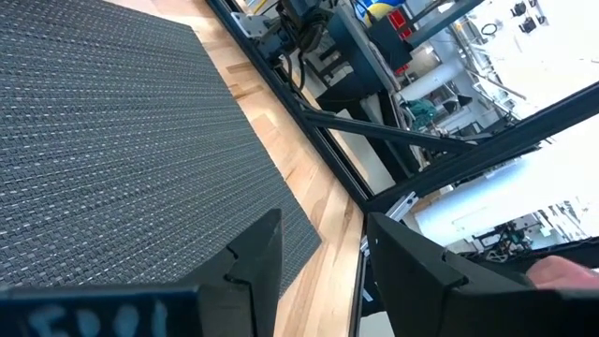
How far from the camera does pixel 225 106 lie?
1.308ft

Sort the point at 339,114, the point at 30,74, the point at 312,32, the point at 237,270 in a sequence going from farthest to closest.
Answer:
the point at 339,114, the point at 312,32, the point at 30,74, the point at 237,270

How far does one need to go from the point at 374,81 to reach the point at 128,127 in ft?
2.33

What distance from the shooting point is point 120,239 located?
0.21 m

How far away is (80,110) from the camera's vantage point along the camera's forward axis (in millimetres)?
233

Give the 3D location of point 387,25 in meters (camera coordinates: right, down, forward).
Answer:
(0.286, -0.492, 1.016)

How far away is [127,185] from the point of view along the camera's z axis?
0.23m

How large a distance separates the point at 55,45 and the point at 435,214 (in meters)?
3.56

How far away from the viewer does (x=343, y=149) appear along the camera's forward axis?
2.201 ft

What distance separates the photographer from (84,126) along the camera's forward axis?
0.23 metres

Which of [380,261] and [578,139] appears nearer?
[380,261]

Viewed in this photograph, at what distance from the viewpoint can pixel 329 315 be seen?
0.36 m

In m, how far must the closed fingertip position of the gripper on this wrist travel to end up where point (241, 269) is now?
0.05

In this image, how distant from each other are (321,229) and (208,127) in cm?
21.3

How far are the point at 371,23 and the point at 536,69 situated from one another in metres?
3.19

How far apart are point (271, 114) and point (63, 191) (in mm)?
340

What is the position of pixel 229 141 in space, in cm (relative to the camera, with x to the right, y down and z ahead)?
(-8.8, -3.6, 36.8)

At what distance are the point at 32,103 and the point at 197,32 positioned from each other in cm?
27.7

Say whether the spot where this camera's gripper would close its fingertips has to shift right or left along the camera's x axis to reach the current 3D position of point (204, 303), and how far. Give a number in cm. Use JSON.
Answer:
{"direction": "left", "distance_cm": 2.2}

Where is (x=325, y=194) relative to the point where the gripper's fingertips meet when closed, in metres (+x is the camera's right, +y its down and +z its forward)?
(0.029, 0.019, 0.403)

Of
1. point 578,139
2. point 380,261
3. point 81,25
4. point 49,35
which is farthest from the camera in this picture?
point 578,139

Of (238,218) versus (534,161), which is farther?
(534,161)

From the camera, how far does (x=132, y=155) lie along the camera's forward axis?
0.818 feet

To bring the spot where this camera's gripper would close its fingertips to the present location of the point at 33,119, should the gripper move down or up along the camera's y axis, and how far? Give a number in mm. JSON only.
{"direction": "up", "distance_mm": 54}

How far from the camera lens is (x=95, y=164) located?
0.726ft

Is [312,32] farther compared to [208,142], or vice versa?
[312,32]

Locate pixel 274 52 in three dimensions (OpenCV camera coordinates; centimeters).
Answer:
(-4.8, -20.9, 53.3)
